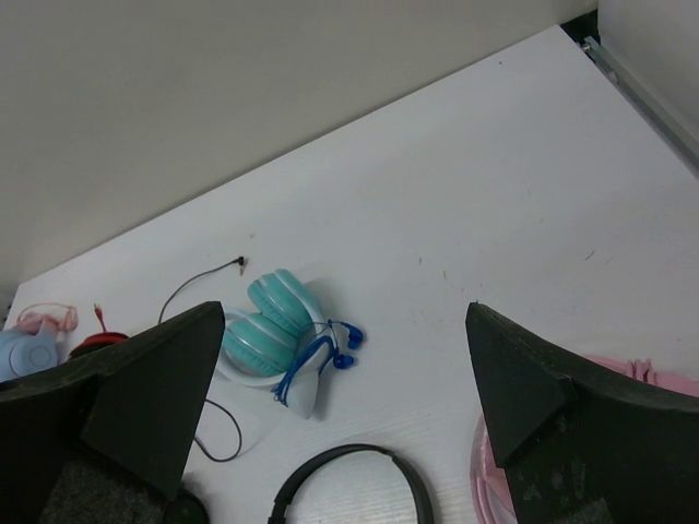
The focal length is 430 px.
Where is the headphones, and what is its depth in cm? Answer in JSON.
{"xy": [275, 343], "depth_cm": 46.2}
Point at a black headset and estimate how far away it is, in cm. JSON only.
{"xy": [282, 501], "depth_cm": 41.8}
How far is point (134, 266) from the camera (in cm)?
73.7
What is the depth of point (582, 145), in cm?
49.7
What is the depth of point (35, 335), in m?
0.671
